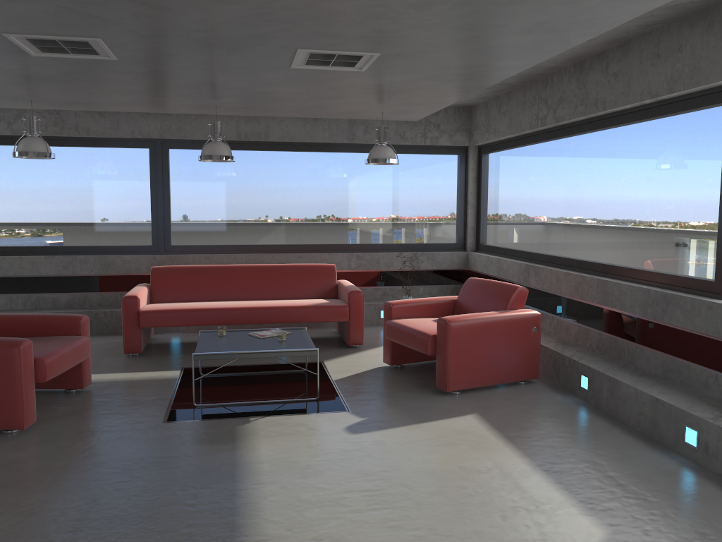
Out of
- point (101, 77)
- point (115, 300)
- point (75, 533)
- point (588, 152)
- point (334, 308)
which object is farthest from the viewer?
point (115, 300)

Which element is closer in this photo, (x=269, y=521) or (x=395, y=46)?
(x=269, y=521)

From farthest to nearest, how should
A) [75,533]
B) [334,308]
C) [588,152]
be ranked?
[334,308] → [588,152] → [75,533]

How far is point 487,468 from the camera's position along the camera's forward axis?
3.87m

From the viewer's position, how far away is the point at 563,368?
5.60m

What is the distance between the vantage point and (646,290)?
503 cm

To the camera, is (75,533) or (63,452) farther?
(63,452)

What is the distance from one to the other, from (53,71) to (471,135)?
5539 mm

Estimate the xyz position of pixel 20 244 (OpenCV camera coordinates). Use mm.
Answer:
(-4325, -336, 7948)

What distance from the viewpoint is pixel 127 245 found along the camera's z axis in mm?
8149

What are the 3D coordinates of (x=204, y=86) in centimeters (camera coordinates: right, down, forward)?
(-137, -161, 545)

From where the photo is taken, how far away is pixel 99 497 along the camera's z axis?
11.4 feet

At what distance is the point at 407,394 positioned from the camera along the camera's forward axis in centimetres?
539

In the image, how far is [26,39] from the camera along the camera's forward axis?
3.94 metres

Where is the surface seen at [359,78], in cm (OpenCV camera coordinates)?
(-1, -156, 508)

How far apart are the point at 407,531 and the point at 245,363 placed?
3.60 m

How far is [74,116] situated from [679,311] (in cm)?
707

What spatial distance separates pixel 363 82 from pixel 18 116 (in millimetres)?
4878

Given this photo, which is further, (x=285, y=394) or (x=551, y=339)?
(x=551, y=339)

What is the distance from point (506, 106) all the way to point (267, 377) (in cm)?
434

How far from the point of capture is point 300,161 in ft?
27.9

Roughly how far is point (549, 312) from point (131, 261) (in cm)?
521

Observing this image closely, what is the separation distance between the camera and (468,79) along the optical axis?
5.09m
